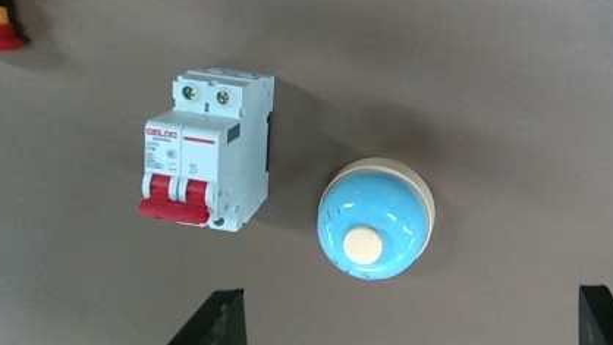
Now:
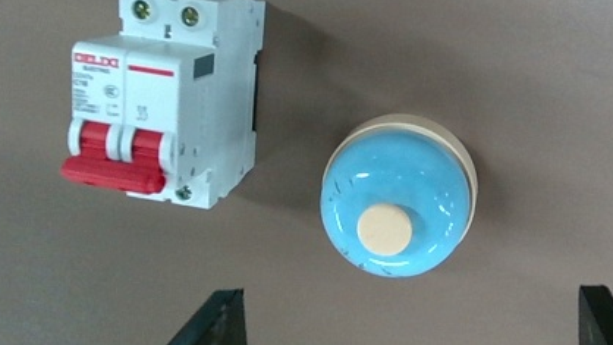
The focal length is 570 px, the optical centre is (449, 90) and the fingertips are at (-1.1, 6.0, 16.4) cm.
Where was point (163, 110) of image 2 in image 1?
[207, 167]
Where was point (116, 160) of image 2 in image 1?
[175, 201]
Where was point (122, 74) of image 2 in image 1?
[179, 142]
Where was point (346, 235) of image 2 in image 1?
[336, 249]
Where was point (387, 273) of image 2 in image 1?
[367, 277]
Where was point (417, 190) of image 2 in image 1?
[386, 216]
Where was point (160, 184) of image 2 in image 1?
[205, 217]
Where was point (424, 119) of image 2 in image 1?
[394, 162]
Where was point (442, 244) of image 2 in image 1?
[406, 254]
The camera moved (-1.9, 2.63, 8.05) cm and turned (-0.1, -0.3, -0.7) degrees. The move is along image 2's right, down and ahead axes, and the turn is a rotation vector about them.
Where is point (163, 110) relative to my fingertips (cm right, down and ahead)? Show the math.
In image 1: (207, 167)
Lens distortion: small
With the camera's turn undone = (207, 167) rotated by (0.1, 0.3, 0.7) degrees = (210, 163)
Parallax in y = 163 - 110 = 53 px
Pixels from centre = 163 - 90 = 73 px
Depth = (focal length × move down - pixels from centre × move ahead) / parallax = (570 × 2.63 - 73 × 8.05) / 53 = (1499.1 - 587.65) / 53 = 911.45 / 53 = 17.2 cm
Right of the camera = (x - centre x) × depth / focal length = (163 - 449) × 17.2 / 570 = -8.6 cm
Down from the camera = (y - centre y) × depth / focal length = (110 - 90) × 17.2 / 570 = 0.6 cm
Offset = (right, down, depth) - fingertips = (-8.6, 0.6, 17.2) - (-1.1, 6.0, 16.4) = (-7.5, -5.4, 0.8) cm
Between the fingers? no
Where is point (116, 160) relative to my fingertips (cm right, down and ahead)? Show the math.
In image 1: (175, 201)
Lens distortion: small
With the camera's turn undone = (175, 201) rotated by (0.1, 0.3, 0.7) degrees = (177, 196)
Parallax in x = 177 - 116 = 61 px
Pixels from centre = 177 - 449 = -272 px
Depth = (focal length × move right - pixels from centre × move ahead) / parallax = (570 × (-1.9) - (-272) × 8.05) / 61 = (-1083 - (-2189.6)) / 61 = 1106.6 / 61 = 18.1 cm
Right of the camera = (x - centre x) × depth / focal length = (116 - 449) × 18.1 / 570 = -10.6 cm
Down from the camera = (y - centre y) × depth / focal length = (160 - 90) × 18.1 / 570 = 2.2 cm
Offset = (right, down, depth) - fingertips = (-10.6, 2.2, 18.1) - (-1.1, 6.0, 16.4) = (-9.5, -3.8, 1.7) cm
Between the fingers? no
